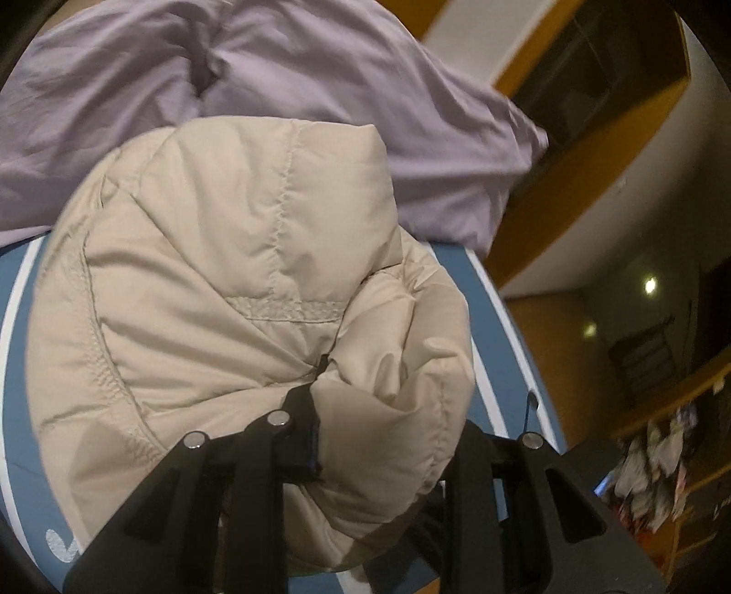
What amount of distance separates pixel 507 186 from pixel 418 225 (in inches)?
10.16

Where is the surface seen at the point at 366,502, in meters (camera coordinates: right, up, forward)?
(0.001, -0.058, 0.066)

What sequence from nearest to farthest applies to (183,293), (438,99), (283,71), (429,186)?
(183,293)
(283,71)
(438,99)
(429,186)

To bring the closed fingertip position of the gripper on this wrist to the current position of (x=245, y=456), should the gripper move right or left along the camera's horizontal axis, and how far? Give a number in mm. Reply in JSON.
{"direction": "left", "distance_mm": 31}

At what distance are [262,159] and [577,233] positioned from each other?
1.42 metres

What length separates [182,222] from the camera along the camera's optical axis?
0.11 m

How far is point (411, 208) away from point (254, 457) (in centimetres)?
41.6

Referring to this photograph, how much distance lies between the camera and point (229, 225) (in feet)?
0.39

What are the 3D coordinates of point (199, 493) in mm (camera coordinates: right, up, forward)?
(-41, -48, 49)

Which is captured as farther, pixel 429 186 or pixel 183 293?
pixel 429 186

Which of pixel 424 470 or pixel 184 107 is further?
pixel 184 107

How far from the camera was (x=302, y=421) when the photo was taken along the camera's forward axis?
0.08m

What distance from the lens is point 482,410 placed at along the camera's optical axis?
333 mm

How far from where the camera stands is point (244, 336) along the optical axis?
0.389 ft

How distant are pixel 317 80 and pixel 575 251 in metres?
1.58

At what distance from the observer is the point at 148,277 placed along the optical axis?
105 mm

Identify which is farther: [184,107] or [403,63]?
[403,63]

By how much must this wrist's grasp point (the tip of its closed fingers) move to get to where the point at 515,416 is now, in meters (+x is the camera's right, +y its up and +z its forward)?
(0.228, -0.140, 0.221)

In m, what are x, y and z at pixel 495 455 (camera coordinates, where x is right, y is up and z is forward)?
(0.038, -0.045, 0.066)

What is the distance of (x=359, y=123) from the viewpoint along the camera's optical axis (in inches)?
11.22

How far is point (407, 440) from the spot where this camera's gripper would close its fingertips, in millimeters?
66

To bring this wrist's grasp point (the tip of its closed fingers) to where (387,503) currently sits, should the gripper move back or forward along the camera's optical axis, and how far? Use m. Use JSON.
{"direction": "back", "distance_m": 0.066}

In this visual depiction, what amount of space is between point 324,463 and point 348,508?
17mm

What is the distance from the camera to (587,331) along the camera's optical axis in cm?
202.1

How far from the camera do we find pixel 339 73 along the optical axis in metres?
0.24

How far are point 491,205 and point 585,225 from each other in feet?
2.96

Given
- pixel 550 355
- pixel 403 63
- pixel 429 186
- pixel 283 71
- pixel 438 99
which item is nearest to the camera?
pixel 283 71
